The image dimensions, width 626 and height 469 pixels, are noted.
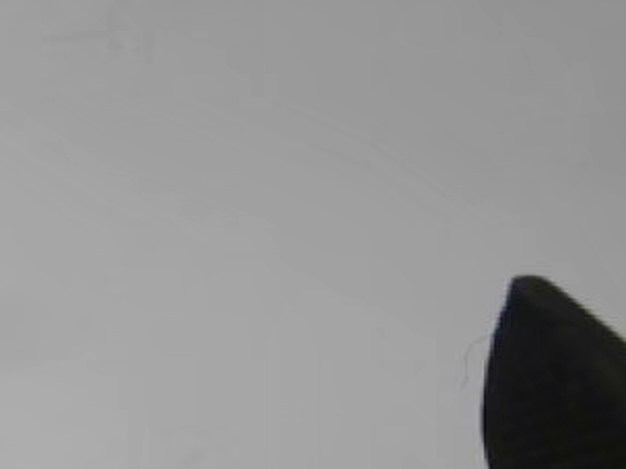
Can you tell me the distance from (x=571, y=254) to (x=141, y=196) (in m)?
0.160

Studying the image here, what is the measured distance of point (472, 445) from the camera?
330 mm

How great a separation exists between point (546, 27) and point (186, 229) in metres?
0.185

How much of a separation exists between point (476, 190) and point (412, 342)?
0.072 m

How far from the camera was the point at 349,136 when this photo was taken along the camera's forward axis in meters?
0.401

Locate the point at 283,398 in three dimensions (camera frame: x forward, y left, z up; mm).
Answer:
(336, 10, -53)

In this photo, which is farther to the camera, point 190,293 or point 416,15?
point 416,15

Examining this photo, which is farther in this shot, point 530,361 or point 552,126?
point 552,126

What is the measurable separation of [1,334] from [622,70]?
0.886 ft

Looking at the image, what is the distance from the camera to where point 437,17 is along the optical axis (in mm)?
441

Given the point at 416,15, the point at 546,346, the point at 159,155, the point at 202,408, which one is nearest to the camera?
the point at 546,346

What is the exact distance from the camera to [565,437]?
4.09 inches

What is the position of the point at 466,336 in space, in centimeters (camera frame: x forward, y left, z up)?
(35.2, -5.2, -3.4)

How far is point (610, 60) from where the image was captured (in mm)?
431

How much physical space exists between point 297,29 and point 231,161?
0.078 metres

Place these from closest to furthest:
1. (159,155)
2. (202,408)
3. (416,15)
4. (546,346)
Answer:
(546,346) < (202,408) < (159,155) < (416,15)

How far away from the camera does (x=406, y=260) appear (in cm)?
36.9

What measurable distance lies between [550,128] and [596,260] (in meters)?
0.062

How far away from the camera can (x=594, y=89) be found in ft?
1.382

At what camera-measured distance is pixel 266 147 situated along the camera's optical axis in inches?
15.60

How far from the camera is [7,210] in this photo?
37.4cm

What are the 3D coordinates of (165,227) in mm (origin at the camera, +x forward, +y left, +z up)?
(373, 55, 3)
